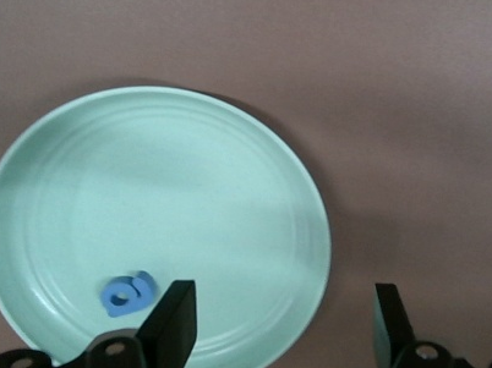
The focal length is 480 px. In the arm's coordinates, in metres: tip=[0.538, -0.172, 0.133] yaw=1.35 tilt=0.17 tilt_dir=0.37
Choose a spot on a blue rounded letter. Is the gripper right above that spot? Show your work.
Blue rounded letter: at (127, 296)
Spot straight below the gripper: (275, 191)
Error right in the image: about -0.097 m
Error up in the image: about -0.066 m
Image right, in the arm's axes = (cos(yaw), sin(yaw)) = (cos(1.35), sin(1.35)) = (0.219, 0.976)
Image up, in the arm's axes = (-sin(yaw), cos(yaw)) = (-0.976, 0.219)
Move = error right * image right + error up * image up = -0.097 * (0.219, 0.976) + (-0.066) * (-0.976, 0.219) = (0.043, -0.109) m
New position = tip + move = (0.538, -0.172) + (0.043, -0.109) = (0.581, -0.281) m
Distance to move = sqrt(0.043^2 + (-0.109)^2) = 0.117 m
Lined up (within 0.02 m)? 0.117 >= 0.02, so no
